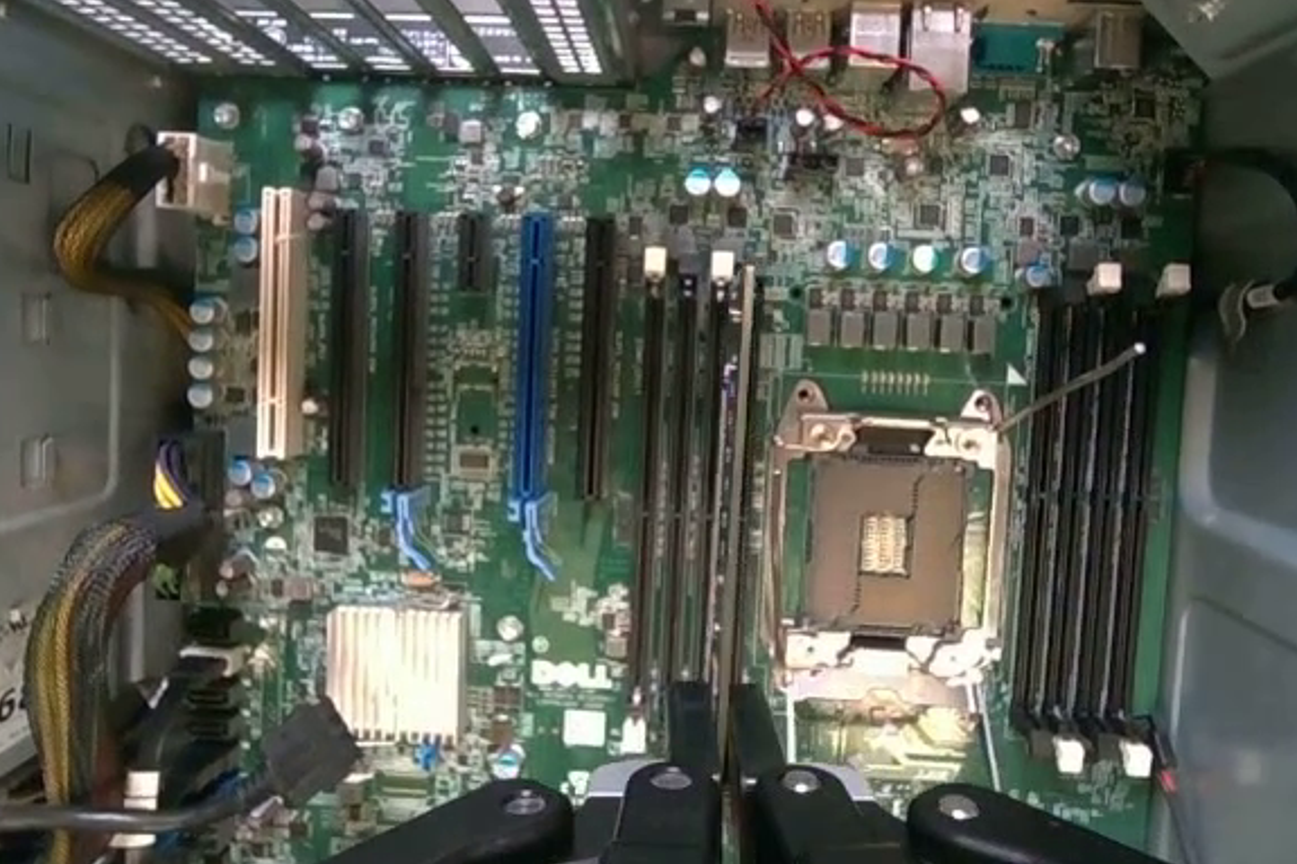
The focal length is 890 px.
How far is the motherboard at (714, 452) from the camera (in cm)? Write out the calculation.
True span ~ 30.6 cm
Endpoints: (229, 477), (1175, 429)
Span in the image = sqrt((1175 - 229)**2 + (477 - 429)**2) = 947 px
Distance from the camera = focal length * true span / span in the image = 890 * 30.6 / 947 = 28.8 cm
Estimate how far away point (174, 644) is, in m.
0.297
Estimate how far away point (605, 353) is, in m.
0.284
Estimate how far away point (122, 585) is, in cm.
22.2
